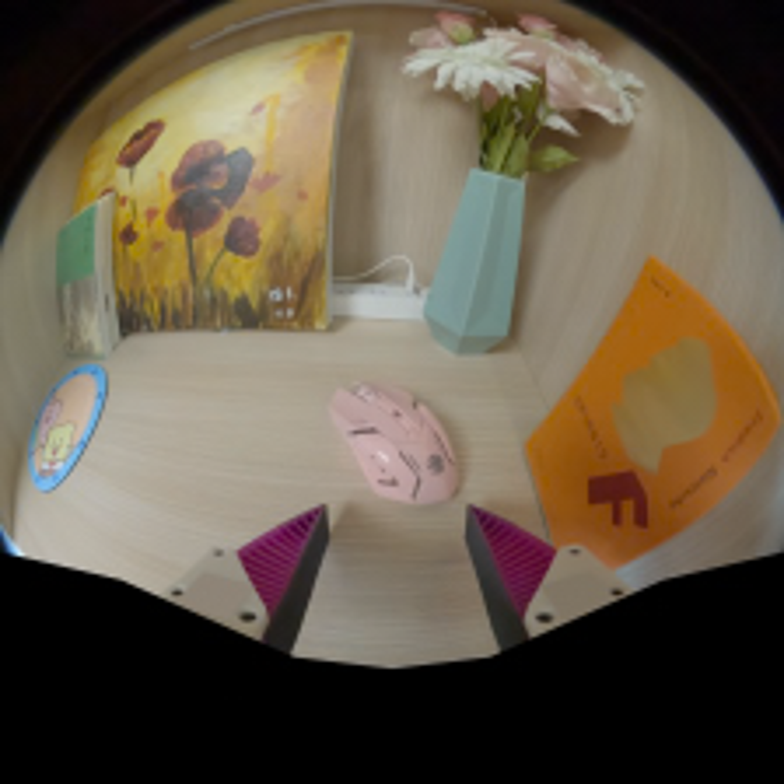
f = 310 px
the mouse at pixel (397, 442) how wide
Best guess: 6.3 cm.
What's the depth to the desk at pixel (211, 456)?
Maybe 21.5 cm.
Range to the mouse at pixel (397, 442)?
20.3 cm.
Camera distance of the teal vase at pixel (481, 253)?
The teal vase at pixel (481, 253) sits about 24.4 cm away.
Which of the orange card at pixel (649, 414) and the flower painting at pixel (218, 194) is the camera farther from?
I think the flower painting.
